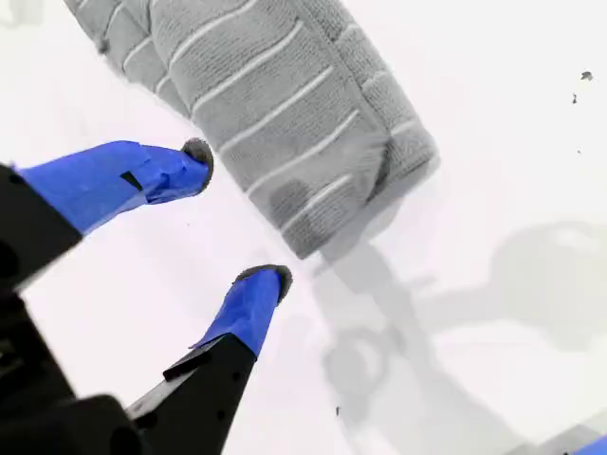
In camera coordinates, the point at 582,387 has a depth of 175 millimeters.
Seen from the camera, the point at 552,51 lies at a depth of 166 millimeters.
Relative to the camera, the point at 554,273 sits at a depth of 175 millimeters.
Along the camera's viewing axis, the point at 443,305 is 197 millimeters out.
